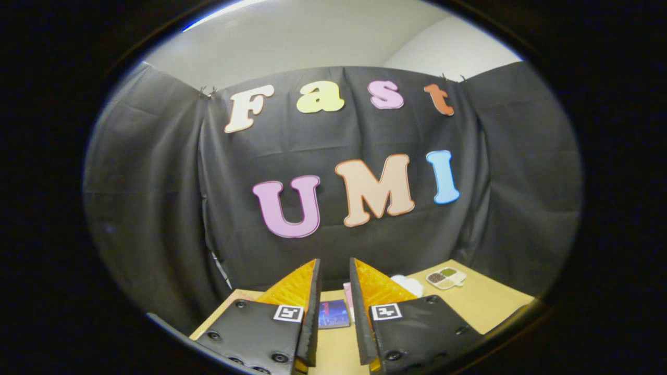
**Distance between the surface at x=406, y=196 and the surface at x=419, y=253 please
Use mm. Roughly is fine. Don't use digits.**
three hundred forty-seven millimetres

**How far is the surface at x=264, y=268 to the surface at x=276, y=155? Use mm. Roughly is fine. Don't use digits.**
six hundred twenty-three millimetres

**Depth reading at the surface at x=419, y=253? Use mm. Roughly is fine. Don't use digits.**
seven hundred forty-eight millimetres

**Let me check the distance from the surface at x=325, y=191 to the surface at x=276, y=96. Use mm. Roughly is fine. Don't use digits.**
six hundred thirty-five millimetres

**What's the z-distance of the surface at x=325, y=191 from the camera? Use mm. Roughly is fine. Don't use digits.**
seven hundred twenty-eight millimetres

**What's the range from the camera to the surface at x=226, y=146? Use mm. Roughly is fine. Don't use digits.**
seven hundred nine millimetres

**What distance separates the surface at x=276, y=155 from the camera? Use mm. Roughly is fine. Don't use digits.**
seven hundred twenty millimetres

